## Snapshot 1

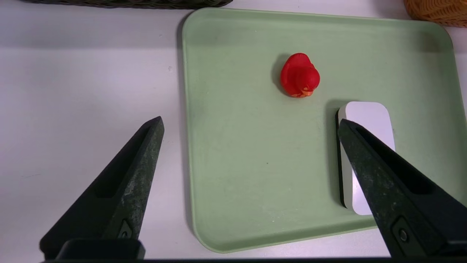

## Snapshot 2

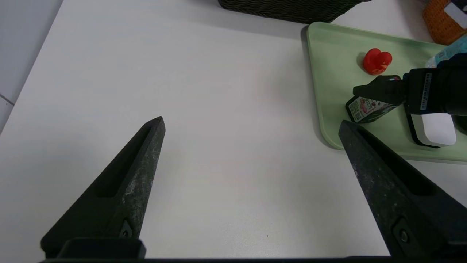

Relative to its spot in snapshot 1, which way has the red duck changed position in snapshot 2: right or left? Right
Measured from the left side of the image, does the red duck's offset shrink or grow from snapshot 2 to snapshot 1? Shrink
